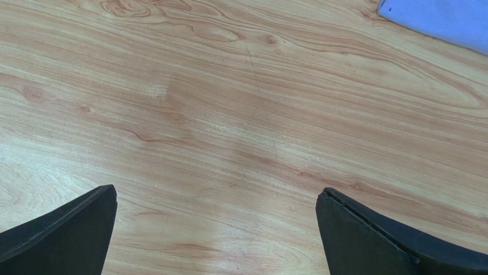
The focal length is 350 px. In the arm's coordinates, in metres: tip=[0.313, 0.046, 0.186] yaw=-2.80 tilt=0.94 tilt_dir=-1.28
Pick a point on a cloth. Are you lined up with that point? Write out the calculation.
Cloth: pixel (485, 4)
Where the gripper would land if it went straight down: (203, 183)
Error right in the image ≈ 0.256 m
Error up in the image ≈ 0.162 m
Image right, in the arm's axes = (cos(yaw), sin(yaw)) = (cos(-2.80), sin(-2.80)) = (-0.942, -0.335)
Image up, in the arm's axes = (-sin(yaw), cos(yaw)) = (0.335, -0.942)
Move = error right × image right + error up × image up = 0.256 × (-0.942, -0.335) + 0.162 × (0.335, -0.942) = (-0.187, -0.238) m
New position = tip + move = (0.313, 0.046) + (-0.187, -0.238) = (0.126, -0.192) m
Distance to move = √((-0.187)² + (-0.238)²) = 0.303 m
Lined up (within 0.02 m)? 0.303 ≥ 0.02, so no
